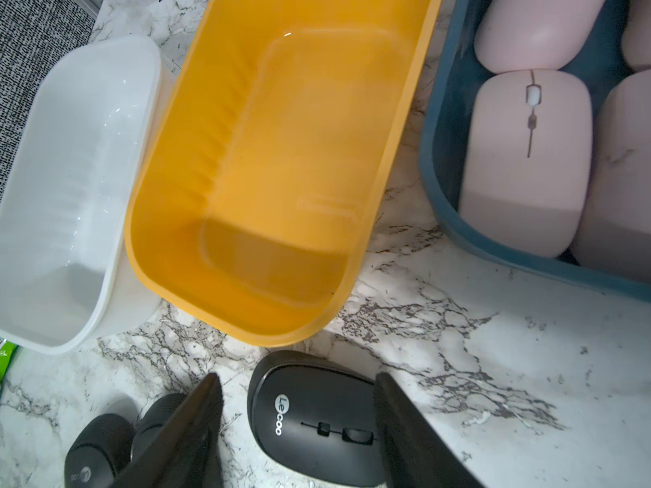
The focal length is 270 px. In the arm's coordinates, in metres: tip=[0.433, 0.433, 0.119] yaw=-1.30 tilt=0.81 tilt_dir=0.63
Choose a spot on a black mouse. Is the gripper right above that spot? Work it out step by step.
Black mouse: pixel (310, 400)
Where the gripper would land: (351, 360)
Offset right in the picture ≈ -0.020 m
Offset up in the picture ≈ -0.019 m
Picture right, in the arm's axes = (cos(yaw), sin(yaw)) = (cos(-1.30), sin(-1.30)) = (0.267, -0.964)
Picture up, in the arm's axes = (-sin(yaw), cos(yaw)) = (0.964, 0.267)
Move = offset right × picture right + offset up × picture up = -0.020 × (0.267, -0.964) + (-0.019) × (0.964, 0.267) = (-0.024, 0.014) m
Goal = tip + move = (0.433, 0.433) + (-0.024, 0.014) = (0.409, 0.447) m
Length of the move = √((-0.024)² + 0.014²) = 0.028 m
Lined up (within 0.02 m)? 0.028 ≥ 0.02, so no
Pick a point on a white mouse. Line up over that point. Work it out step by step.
White mouse: pixel (527, 163)
Where the gripper would land: (351, 360)
Offset right in the picture ≈ 0.105 m
Offset up in the picture ≈ 0.101 m
Picture right, in the arm's axes = (cos(yaw), sin(yaw)) = (cos(-1.30), sin(-1.30)) = (0.267, -0.964)
Picture up, in the arm's axes = (-sin(yaw), cos(yaw)) = (0.964, 0.267)
Move = offset right × picture right + offset up × picture up = 0.105 × (0.267, -0.964) + 0.101 × (0.964, 0.267) = (0.125, -0.074) m
Goal = tip + move = (0.433, 0.433) + (0.125, -0.074) = (0.558, 0.359) m
Length of the move = √(0.125² + (-0.074)²) = 0.145 m
Lined up before the move (within 0.02 m)? 0.145 ≥ 0.02, so no
